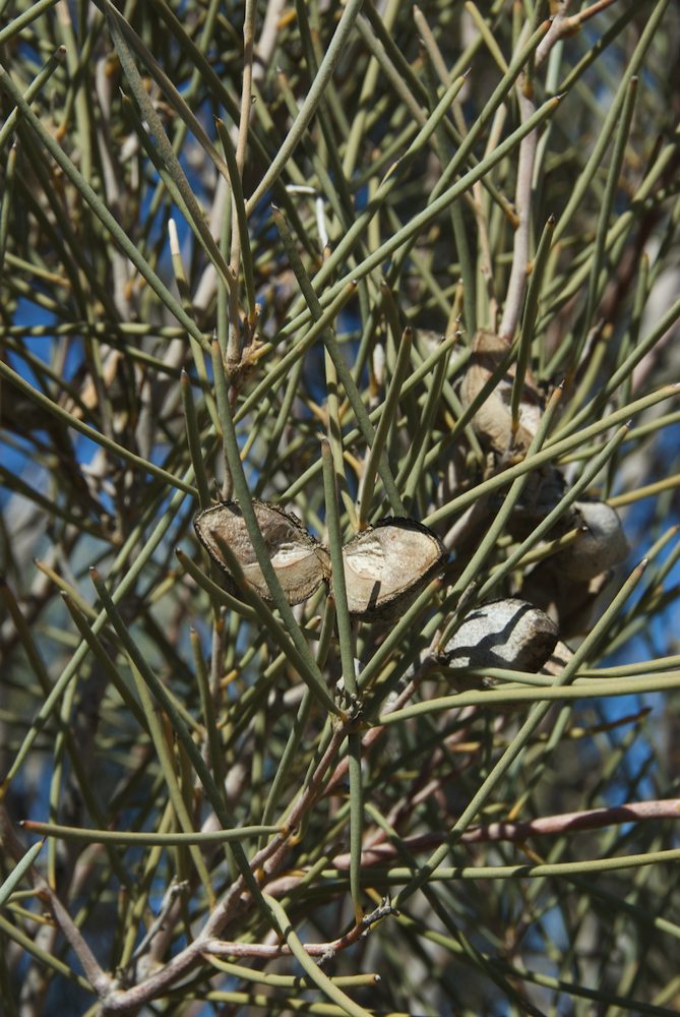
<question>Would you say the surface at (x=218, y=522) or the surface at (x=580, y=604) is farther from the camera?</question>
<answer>surface at (x=580, y=604)</answer>
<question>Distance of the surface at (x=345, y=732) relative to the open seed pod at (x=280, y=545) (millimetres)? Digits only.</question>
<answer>32</answer>
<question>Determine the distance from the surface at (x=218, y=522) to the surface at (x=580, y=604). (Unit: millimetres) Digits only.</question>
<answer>95</answer>
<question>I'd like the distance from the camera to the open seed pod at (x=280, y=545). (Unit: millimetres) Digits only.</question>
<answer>255</answer>
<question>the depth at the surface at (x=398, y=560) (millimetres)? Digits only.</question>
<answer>253</answer>
